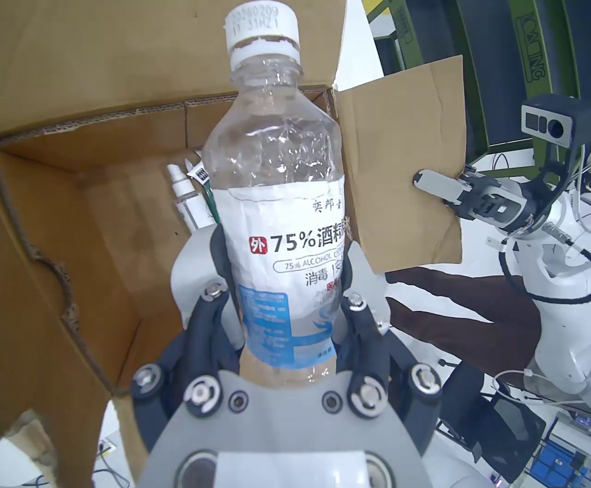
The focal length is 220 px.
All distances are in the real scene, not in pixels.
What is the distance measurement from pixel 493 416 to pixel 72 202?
7.429 feet

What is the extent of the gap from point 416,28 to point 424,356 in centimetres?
205.6

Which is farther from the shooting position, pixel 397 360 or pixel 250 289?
pixel 250 289

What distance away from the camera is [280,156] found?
3.37 inches

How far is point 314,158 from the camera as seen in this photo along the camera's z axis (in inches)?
3.52

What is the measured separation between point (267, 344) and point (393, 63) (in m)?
1.430

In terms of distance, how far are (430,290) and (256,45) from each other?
1.328 m

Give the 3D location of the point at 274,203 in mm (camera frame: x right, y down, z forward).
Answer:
(-5, -18, 90)

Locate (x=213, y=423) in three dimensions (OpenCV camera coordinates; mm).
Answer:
(-19, 45, 53)

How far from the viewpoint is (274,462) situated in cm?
4.6

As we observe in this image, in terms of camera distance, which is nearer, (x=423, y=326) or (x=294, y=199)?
(x=294, y=199)

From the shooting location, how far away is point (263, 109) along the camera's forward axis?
3.45 inches

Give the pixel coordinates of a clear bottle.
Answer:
(277,185)

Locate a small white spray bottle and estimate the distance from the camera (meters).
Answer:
(183, 195), 0.322 meters

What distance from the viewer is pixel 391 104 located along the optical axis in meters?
0.220

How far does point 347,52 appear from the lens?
0.415 m

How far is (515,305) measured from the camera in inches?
28.19

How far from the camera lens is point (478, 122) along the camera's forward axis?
0.892 m

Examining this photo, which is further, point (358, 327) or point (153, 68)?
point (153, 68)
